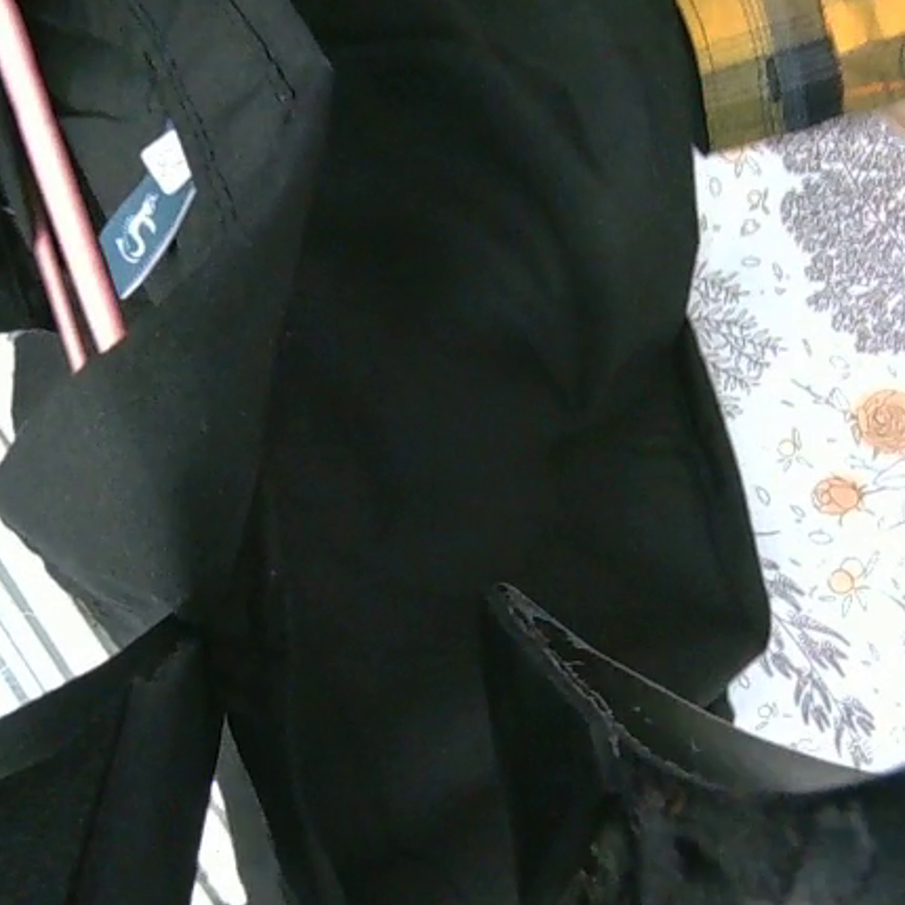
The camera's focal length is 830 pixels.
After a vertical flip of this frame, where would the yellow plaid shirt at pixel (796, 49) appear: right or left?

right

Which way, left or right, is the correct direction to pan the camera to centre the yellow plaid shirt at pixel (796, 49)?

right

